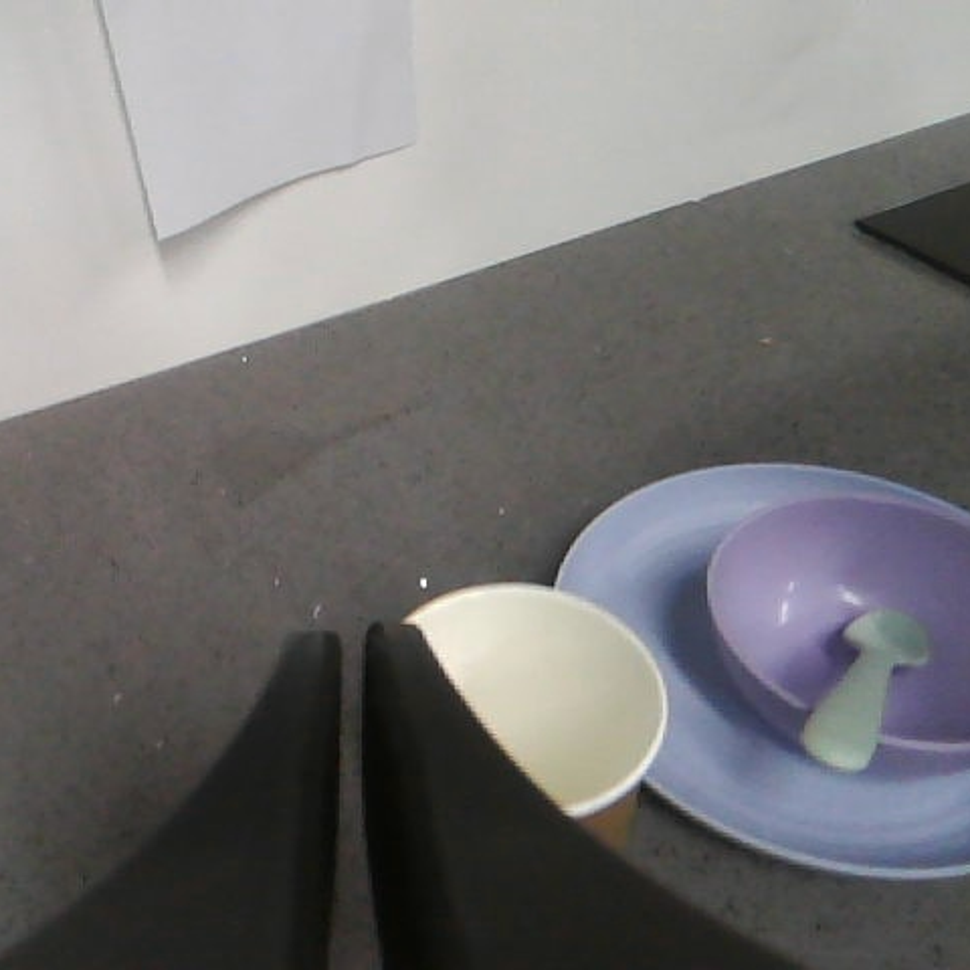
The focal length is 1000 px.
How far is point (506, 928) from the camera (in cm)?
6.2
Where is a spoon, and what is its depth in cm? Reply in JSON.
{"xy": [841, 732], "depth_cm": 34.0}
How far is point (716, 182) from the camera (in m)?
0.80
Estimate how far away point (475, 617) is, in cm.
34.6
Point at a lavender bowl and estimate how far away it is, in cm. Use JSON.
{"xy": [801, 566], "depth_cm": 46.5}
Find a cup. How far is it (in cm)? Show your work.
Location: (550, 671)
Opposite edges: (474, 586), (643, 774)
Apparent span = √((643 − 474)² + (774 − 586)²) = 253 px
Physical span ≈ 8.3 cm
Depth = focal length × physical span ÷ apparent span = 1000 × 8.3 ÷ 253 = 32.8 cm
